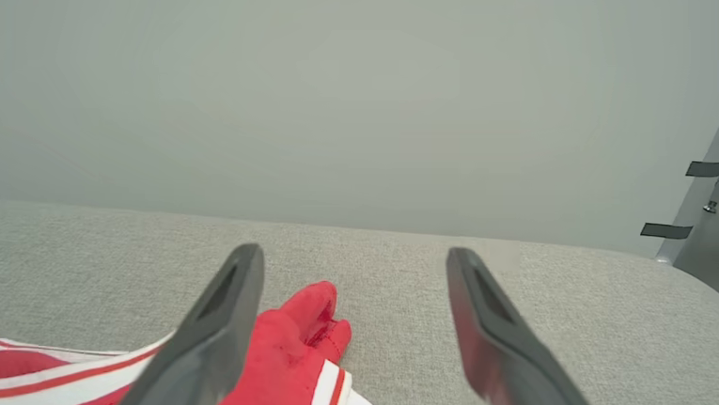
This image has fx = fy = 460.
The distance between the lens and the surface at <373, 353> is 27.1 cm.
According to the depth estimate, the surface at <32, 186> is 65.2 cm from the camera.
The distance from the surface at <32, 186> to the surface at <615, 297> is 74.6 cm.
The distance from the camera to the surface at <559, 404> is 7.1 cm.
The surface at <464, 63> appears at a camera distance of 54.5 cm.
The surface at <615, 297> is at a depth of 36.1 cm.
